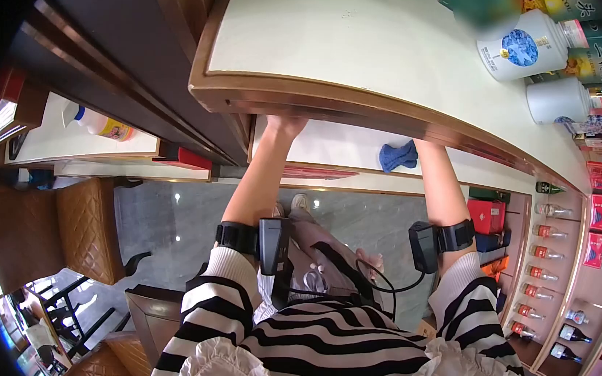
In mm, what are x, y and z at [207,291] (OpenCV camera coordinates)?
(-99, 105, 200)

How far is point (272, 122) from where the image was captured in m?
0.342

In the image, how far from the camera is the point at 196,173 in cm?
94.8

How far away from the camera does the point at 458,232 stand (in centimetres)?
22.8

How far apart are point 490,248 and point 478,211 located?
265 millimetres

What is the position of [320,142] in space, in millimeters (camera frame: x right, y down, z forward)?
(46, -112, 535)

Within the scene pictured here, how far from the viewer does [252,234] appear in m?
0.266

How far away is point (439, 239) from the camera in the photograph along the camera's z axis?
0.795 ft

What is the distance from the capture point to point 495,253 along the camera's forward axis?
1020 mm

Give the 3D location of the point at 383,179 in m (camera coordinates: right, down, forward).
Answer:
(0.422, -0.043, 1.088)

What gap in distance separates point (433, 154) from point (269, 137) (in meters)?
0.236

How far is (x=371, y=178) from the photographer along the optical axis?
1.065m

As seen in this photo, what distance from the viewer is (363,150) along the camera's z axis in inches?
21.56

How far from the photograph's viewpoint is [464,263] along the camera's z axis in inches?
8.46
